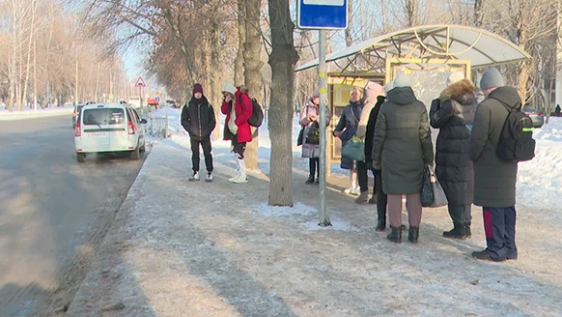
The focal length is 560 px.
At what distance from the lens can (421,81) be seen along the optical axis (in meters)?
9.85

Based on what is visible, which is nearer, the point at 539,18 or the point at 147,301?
the point at 147,301

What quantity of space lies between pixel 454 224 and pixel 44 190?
7.80 meters

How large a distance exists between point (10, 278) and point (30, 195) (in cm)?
498

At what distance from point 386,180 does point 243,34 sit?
9.65 m

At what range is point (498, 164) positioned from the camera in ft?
17.5

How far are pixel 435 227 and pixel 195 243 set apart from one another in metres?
3.01

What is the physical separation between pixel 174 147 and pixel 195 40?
17.2 feet

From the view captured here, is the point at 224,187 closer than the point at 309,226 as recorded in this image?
No

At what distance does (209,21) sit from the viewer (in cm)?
1935

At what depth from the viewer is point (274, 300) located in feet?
14.2

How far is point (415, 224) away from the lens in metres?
6.09

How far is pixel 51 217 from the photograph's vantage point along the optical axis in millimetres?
8319

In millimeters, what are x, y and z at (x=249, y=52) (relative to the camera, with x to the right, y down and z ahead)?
(-693, -2345, 12335)

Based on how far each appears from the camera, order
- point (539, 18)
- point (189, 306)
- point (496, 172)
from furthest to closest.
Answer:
1. point (539, 18)
2. point (496, 172)
3. point (189, 306)

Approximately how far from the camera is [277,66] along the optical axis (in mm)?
7996

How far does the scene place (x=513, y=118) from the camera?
526 centimetres

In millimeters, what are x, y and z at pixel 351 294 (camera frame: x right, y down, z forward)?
(572, 1091, 4451)

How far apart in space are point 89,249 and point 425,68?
6.52m

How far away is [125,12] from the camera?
67.7 feet

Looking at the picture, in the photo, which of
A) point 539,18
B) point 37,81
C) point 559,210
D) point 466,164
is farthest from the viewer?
point 37,81

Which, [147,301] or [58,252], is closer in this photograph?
[147,301]

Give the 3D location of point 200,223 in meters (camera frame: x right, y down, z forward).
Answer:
(-1.03, 0.83, 7.10)
